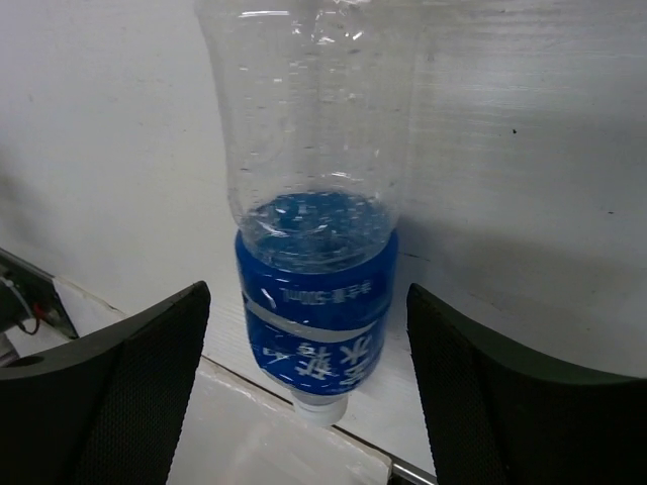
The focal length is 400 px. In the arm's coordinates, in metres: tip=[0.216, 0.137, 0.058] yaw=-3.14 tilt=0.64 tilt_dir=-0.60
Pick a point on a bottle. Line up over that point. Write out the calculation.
Bottle: pixel (314, 293)
Going straight down, the gripper lands at: (307, 292)
Offset right in the image ≈ 0.009 m
Offset up in the image ≈ 0.008 m
Image right, in the arm's axes = (cos(yaw), sin(yaw)) = (cos(-3.14), sin(-3.14)) = (-1.000, -0.002)
Image up, in the arm's axes = (-sin(yaw), cos(yaw)) = (0.002, -1.000)
Move = offset right * image right + offset up * image up = 0.009 * (-1.000, -0.002) + 0.008 * (0.002, -1.000) = (-0.009, -0.008) m
Goal = tip + move = (0.216, 0.137) + (-0.009, -0.008) = (0.207, 0.129) m
Length of the move = sqrt((-0.009)^2 + (-0.008)^2) = 0.012 m
Lined up before moving (within 0.02 m)? 0.012 < 0.02, so yes
